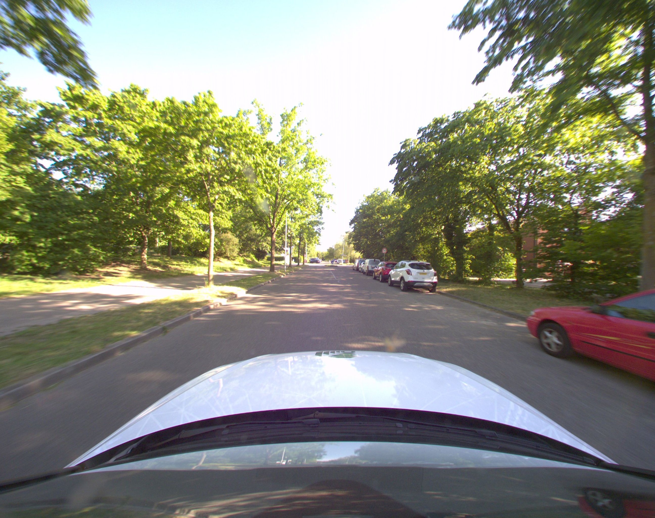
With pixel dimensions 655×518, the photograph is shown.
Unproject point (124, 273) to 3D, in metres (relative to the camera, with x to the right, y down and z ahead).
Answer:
(-12.34, 0.92, 14.59)

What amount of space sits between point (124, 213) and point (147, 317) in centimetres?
1216

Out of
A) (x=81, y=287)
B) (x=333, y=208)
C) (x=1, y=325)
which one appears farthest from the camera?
(x=333, y=208)

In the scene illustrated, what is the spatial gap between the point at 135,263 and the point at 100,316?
16175mm

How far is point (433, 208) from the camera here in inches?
548

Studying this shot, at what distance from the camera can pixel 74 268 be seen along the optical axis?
12.4 metres

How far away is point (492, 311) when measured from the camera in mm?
8098

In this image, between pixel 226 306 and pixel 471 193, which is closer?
pixel 226 306

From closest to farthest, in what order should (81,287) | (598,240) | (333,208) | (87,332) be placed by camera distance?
(87,332), (598,240), (81,287), (333,208)

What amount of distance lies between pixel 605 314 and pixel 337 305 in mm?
5979

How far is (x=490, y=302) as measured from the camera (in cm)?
918

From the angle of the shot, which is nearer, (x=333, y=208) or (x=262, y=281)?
(x=262, y=281)

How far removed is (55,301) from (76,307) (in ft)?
3.88

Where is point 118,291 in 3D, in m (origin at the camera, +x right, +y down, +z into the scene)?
(-8.26, 1.29, 9.50)

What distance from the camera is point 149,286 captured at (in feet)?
36.4

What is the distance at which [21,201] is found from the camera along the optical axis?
984 centimetres

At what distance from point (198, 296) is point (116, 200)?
14.8 metres

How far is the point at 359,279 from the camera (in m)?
19.3

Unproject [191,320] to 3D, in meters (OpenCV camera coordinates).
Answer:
(-3.62, 1.59, 6.33)

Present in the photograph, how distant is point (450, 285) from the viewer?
15492 mm

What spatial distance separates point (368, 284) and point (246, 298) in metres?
8.30

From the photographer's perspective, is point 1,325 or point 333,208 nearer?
point 1,325

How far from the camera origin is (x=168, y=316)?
598 centimetres
